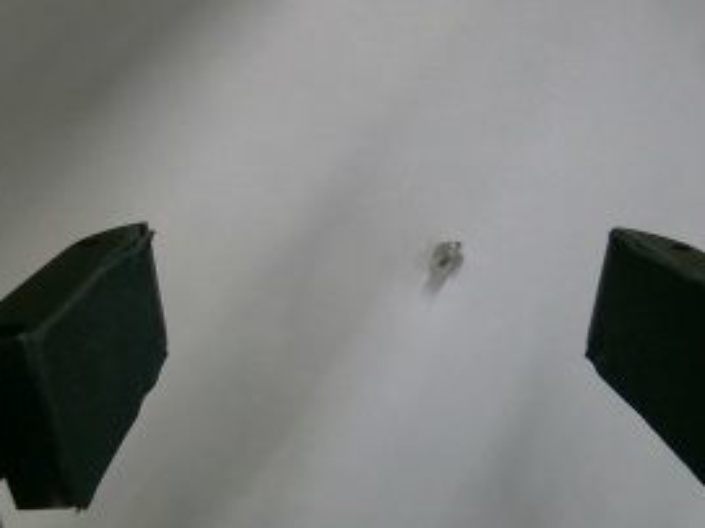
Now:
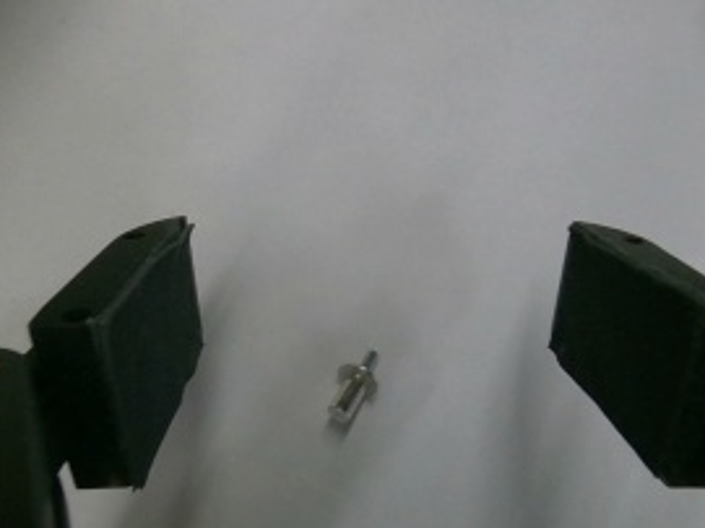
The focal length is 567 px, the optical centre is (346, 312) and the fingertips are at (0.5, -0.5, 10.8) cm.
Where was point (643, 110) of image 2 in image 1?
[654, 115]
